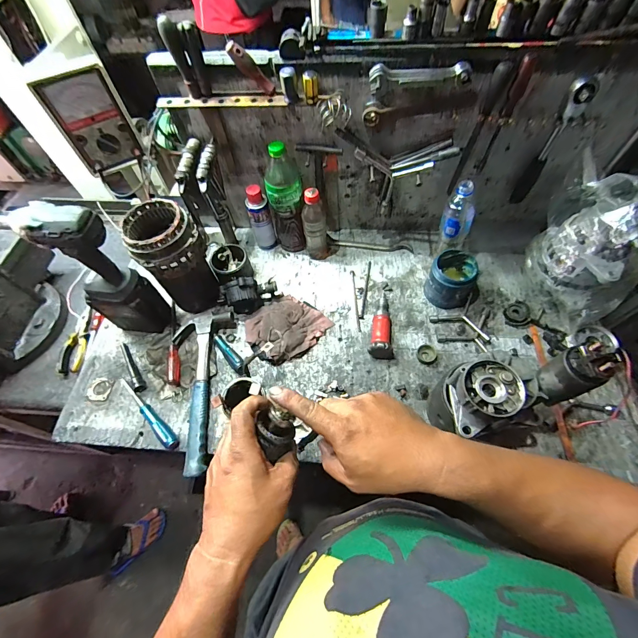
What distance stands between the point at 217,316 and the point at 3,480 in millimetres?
1507

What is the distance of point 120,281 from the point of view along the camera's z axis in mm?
628

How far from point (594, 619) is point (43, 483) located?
1921 millimetres

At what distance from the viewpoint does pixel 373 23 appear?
494 millimetres

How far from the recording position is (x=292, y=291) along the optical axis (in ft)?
2.621

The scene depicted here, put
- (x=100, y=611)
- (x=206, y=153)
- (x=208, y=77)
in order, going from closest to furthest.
(x=208, y=77) < (x=206, y=153) < (x=100, y=611)

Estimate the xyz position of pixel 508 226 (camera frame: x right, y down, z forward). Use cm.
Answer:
(45.1, -22.0, 78.3)

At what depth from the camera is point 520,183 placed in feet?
2.310

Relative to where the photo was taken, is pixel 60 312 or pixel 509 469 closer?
pixel 509 469

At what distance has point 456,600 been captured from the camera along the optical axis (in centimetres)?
22.9

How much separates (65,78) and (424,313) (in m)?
0.801

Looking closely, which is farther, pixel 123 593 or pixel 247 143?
pixel 123 593

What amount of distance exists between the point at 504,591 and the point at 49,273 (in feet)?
3.683

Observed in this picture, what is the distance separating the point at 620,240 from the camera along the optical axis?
0.564m

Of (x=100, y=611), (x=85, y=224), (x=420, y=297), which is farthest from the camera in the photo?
(x=100, y=611)

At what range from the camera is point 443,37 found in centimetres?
49.8

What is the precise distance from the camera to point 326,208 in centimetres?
81.6

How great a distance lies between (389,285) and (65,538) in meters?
1.161

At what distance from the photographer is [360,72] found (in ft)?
1.812

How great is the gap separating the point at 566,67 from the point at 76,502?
2.060 m

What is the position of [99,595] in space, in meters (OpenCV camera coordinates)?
(-0.780, 0.982, 1.166)

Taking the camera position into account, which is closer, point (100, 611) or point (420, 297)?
point (420, 297)

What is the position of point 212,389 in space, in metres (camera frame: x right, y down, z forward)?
(-0.223, 0.148, 0.690)
